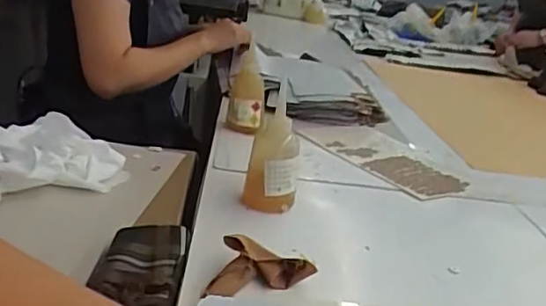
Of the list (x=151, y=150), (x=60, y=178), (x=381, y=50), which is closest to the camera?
(x=60, y=178)

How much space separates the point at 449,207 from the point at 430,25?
1.722m

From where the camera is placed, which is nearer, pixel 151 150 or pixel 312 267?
pixel 312 267

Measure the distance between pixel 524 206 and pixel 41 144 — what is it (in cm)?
65.2

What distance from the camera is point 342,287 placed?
558 mm

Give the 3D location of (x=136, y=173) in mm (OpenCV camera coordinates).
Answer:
(-190, 29, 779)

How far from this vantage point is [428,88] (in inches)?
63.69

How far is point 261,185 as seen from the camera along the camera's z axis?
657mm

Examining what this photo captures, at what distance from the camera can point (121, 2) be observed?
0.898 metres

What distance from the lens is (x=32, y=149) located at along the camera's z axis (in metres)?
0.644

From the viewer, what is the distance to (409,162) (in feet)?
2.968

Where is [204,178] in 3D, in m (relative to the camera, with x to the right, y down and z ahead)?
(-0.091, 0.033, 0.746)

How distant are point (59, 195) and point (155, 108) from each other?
0.516m

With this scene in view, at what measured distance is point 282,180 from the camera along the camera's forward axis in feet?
2.154

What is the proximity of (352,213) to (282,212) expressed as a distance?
0.090 metres

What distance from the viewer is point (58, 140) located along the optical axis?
0.682 m

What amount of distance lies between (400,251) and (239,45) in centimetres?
59.9

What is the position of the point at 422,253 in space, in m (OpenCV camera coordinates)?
(0.170, 0.115, 0.639)

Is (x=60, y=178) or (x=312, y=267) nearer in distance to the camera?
(x=312, y=267)

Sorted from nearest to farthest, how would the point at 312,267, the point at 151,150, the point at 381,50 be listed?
the point at 312,267 → the point at 151,150 → the point at 381,50

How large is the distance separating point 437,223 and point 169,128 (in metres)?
0.740

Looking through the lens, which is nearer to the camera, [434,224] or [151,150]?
[434,224]

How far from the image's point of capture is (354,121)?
1047 millimetres
